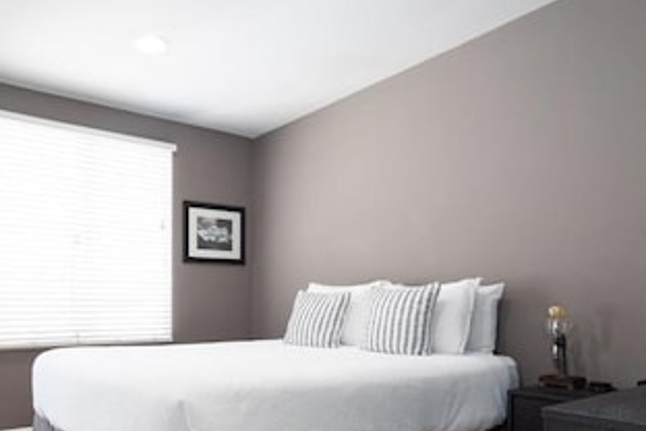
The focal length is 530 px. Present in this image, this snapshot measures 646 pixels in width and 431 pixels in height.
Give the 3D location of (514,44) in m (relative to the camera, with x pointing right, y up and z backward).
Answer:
(0.97, 0.87, -3.30)

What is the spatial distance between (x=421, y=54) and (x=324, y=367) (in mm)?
2183

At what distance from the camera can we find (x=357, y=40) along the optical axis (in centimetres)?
334

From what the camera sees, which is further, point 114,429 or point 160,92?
point 160,92

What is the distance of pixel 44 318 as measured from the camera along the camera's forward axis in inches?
132

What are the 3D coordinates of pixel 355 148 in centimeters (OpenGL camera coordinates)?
(18, 45, -405)

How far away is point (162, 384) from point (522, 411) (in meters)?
1.69

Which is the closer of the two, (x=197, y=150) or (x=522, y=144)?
(x=522, y=144)

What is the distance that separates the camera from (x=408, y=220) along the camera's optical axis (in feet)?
11.9

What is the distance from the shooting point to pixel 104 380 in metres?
1.90

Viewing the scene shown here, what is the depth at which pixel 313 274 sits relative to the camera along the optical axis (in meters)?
4.19

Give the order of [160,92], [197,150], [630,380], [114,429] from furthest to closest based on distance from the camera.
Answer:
[197,150]
[160,92]
[630,380]
[114,429]

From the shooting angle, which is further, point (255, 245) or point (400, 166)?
point (255, 245)

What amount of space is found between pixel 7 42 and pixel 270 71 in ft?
5.24

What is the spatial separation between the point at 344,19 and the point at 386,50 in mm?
489

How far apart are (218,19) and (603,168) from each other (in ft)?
6.75

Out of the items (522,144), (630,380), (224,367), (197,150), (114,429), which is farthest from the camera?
(197,150)

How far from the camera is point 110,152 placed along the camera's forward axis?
390 centimetres

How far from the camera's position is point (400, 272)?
3.63m

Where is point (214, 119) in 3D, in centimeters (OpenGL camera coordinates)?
(-92, 75, -440)

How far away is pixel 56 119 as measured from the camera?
3.65m

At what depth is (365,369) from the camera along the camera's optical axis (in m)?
2.25

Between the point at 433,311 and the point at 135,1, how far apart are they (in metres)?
2.22
